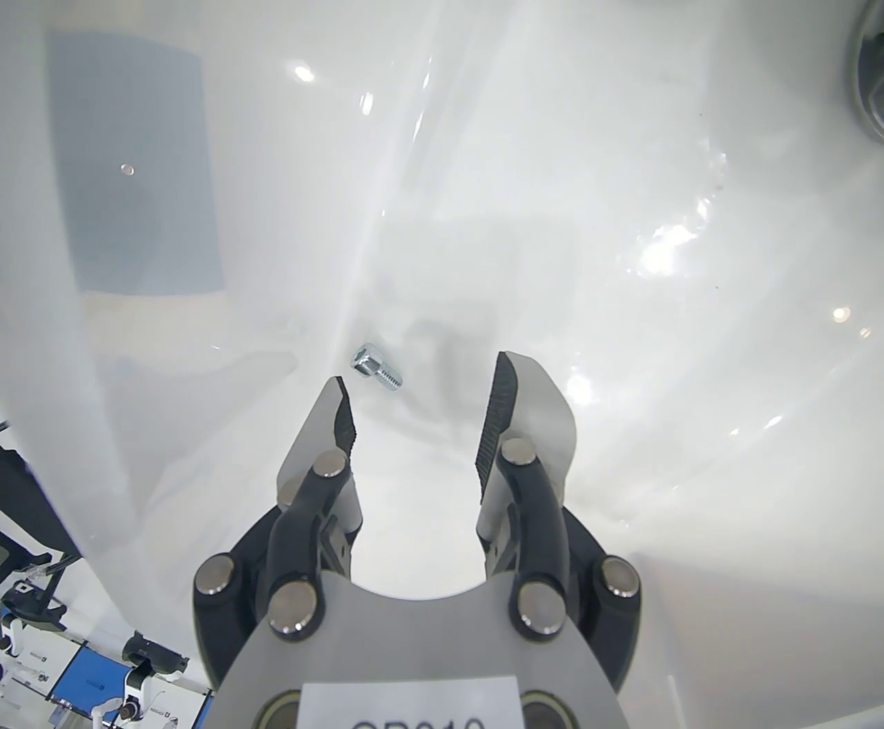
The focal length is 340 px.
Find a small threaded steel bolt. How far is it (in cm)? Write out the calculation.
Pixel: (376, 369)
Endpoints: (356, 352), (402, 382)
Size in the image = sqrt((402 - 356)^2 + (382 - 352)^2) = 55 px
Real size ≈ 2.3 cm
Depth = focal length * real size / size in the image = 340 * 2.3 / 55 = 14.2 cm
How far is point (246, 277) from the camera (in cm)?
13.0
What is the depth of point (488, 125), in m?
0.09
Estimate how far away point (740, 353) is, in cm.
11.7
